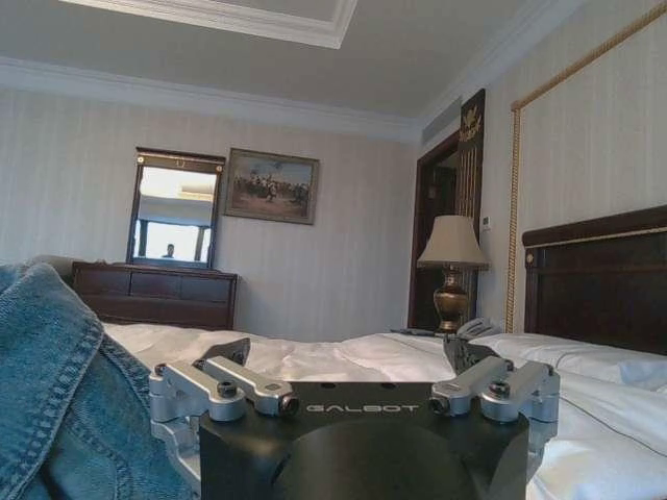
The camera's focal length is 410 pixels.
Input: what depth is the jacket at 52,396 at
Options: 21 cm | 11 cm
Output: 21 cm
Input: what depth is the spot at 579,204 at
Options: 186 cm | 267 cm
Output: 186 cm
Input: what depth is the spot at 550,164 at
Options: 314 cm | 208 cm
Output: 208 cm
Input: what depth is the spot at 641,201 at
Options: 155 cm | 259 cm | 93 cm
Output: 155 cm
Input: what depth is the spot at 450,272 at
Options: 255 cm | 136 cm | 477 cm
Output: 255 cm
